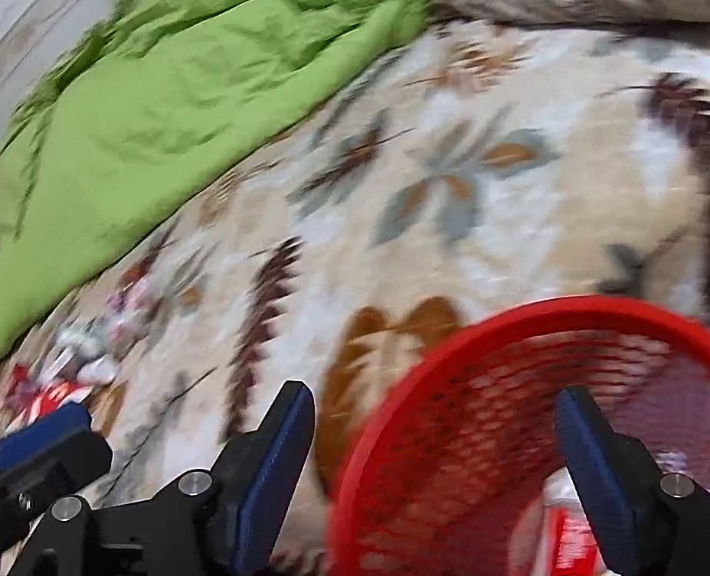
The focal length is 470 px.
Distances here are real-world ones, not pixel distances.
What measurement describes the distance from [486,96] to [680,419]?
1.125 feet

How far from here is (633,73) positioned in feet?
0.995

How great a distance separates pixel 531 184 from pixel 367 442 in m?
0.200

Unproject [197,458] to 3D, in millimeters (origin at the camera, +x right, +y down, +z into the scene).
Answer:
(-121, 126, 322)

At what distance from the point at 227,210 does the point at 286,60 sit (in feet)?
1.110

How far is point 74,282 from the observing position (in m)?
0.777

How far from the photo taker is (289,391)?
0.118 metres

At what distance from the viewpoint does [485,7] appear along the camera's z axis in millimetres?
531

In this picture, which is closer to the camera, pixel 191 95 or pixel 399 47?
pixel 399 47

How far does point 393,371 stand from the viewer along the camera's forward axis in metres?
0.280

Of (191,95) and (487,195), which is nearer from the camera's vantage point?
(487,195)

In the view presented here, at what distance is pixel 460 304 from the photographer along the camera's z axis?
28.0 cm

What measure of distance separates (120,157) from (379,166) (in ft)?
1.930

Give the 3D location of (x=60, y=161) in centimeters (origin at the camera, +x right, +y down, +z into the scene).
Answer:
(-59.8, -23.7, 77.9)

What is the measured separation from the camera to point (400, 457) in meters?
0.245

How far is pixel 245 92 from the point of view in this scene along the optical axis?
754mm

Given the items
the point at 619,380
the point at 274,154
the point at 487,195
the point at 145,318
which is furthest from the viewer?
the point at 274,154
